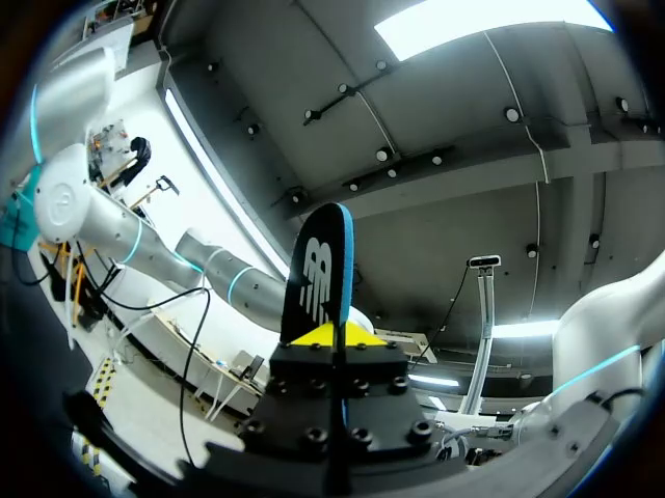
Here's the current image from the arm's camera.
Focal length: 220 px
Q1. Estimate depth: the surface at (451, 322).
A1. Estimated at 122 in.

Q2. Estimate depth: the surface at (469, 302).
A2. Estimated at 105 in.

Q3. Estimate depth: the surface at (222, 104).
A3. Estimated at 101 in.

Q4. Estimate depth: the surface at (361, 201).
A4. Estimated at 93 in.

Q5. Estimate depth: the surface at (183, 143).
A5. Estimated at 96 in.

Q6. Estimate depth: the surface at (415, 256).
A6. Estimated at 110 in.

